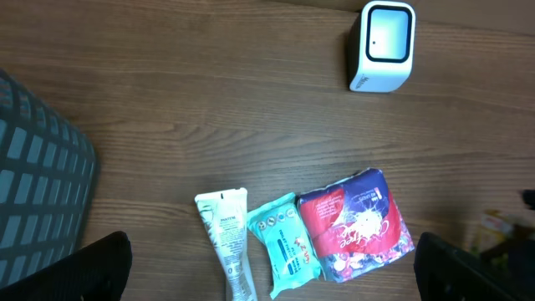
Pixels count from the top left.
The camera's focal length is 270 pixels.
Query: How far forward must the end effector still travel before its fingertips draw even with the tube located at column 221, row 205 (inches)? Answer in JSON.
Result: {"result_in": 9.1}
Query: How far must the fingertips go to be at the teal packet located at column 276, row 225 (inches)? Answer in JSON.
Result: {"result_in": 11.7}
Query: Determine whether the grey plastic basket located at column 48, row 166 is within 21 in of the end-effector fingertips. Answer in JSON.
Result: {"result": true}
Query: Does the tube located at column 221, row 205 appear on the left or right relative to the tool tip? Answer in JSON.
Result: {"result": "left"}
